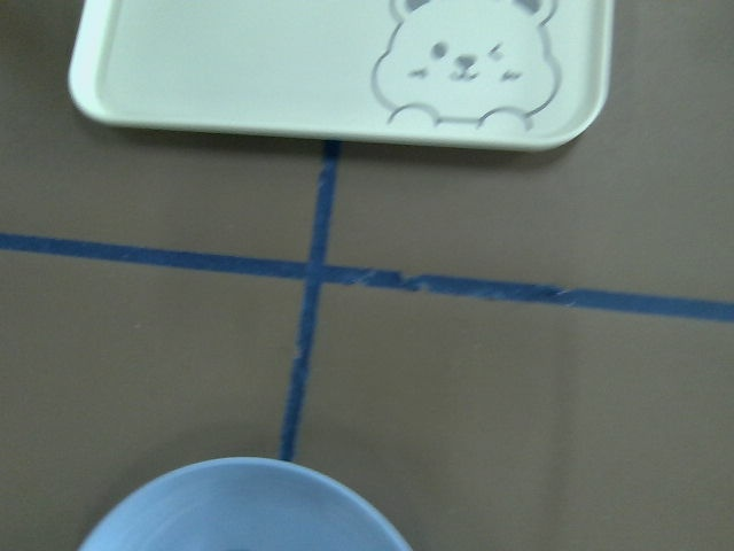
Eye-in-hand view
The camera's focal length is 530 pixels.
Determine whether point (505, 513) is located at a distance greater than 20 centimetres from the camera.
yes
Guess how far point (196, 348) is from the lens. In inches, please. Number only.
11.7
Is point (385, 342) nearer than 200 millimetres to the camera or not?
no
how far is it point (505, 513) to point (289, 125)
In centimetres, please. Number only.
23.6
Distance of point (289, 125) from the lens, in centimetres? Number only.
30.2
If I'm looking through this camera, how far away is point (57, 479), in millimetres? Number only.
296
